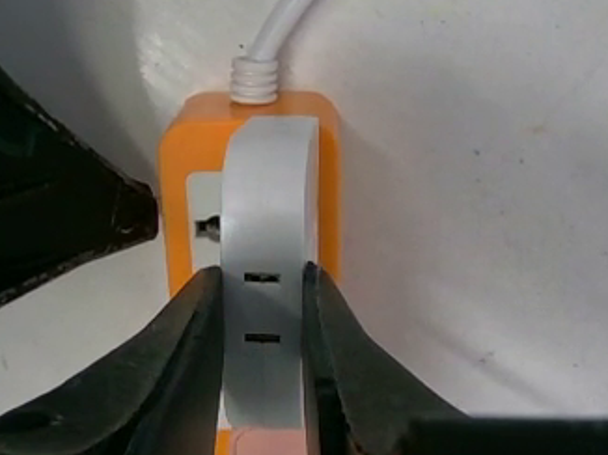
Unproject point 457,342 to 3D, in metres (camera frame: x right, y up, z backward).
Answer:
(0.051, -0.038, -0.247)

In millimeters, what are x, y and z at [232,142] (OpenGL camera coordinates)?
(-15, 18, -157)

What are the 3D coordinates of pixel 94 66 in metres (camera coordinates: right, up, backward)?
(-0.062, 0.048, -0.214)

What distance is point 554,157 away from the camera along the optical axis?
0.221 m

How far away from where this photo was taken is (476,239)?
23.2cm

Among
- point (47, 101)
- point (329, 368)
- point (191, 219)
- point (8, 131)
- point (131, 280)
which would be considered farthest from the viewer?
point (131, 280)

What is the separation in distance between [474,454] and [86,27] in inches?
7.93

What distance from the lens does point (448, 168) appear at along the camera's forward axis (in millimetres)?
223

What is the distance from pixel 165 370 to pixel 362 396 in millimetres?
26

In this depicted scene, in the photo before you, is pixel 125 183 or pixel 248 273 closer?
pixel 248 273

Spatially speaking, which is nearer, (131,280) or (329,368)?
(329,368)

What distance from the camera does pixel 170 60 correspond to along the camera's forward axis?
0.698 ft

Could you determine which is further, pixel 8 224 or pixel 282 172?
pixel 8 224

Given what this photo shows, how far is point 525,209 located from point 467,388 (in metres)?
0.067

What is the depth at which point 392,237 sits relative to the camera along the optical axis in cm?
23.3

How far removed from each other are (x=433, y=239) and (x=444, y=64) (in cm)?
5.5

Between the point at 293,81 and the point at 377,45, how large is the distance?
0.026 meters

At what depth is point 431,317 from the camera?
24.3 centimetres

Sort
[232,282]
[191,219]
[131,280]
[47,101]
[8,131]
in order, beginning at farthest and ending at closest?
[131,280], [47,101], [191,219], [8,131], [232,282]

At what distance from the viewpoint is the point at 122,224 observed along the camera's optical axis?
208mm

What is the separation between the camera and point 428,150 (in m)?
0.221

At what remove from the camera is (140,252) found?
0.779 feet

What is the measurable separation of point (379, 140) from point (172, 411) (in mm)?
153
